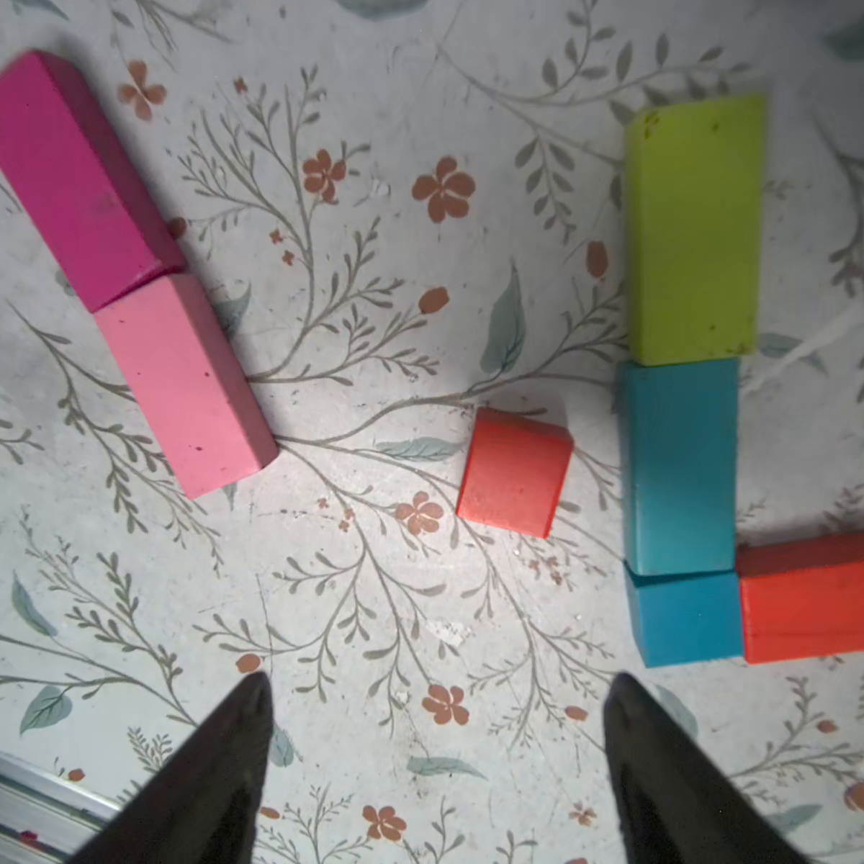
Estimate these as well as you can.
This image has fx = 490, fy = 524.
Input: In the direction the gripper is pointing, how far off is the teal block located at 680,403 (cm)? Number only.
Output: 6.0
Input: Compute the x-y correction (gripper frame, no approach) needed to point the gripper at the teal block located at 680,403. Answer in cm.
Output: 6.4 to the right and 3.3 up
